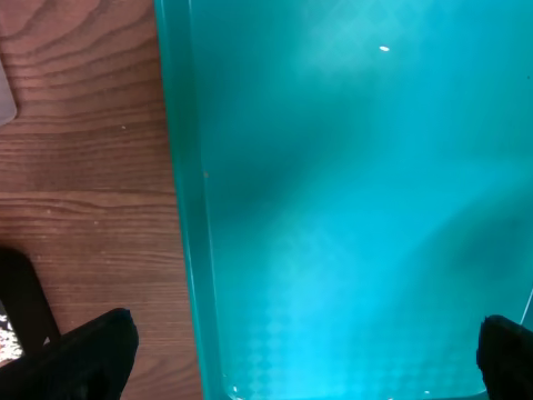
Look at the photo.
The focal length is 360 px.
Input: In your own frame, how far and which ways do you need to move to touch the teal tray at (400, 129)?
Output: right: 0.062 m, up: 0.008 m, forward: 0.169 m
